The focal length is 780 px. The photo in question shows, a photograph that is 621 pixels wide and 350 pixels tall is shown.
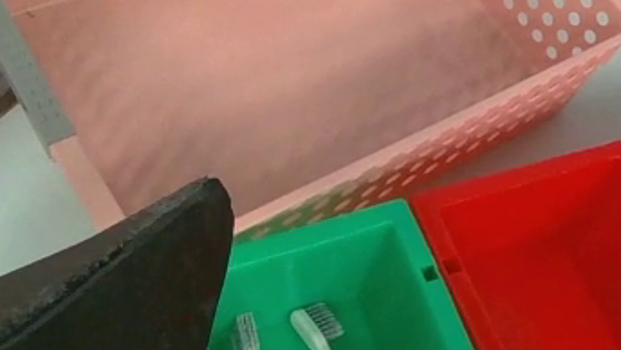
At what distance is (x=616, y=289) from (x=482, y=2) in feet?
0.69

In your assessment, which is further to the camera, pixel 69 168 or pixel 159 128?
pixel 159 128

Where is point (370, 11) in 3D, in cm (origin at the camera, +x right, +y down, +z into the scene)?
(3.8, -10.1, 47.9)

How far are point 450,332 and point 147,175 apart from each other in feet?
0.58

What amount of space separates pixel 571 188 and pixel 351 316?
0.396 ft

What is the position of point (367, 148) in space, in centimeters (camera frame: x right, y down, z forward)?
(3.2, -1.4, 42.8)

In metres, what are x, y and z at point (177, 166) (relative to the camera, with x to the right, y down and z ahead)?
(-0.064, -0.005, 0.407)

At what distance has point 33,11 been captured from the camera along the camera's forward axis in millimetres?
440

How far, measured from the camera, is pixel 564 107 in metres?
0.46

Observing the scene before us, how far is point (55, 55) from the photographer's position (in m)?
0.43

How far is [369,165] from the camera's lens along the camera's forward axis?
1.064 feet

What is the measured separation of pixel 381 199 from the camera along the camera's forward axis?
0.40m

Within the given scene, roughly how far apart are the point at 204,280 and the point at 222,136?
280 millimetres

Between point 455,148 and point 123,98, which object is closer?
point 455,148

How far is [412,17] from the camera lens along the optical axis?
48.2 centimetres

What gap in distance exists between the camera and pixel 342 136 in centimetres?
43.0

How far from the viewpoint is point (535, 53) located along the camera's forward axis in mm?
472

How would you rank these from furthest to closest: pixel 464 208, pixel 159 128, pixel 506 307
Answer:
pixel 159 128 → pixel 506 307 → pixel 464 208

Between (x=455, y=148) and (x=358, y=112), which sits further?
(x=358, y=112)

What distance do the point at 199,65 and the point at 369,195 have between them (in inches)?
5.15

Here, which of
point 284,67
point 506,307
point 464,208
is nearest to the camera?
point 464,208

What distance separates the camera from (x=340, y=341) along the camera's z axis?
36.8 cm

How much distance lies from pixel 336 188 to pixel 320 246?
0.98 inches
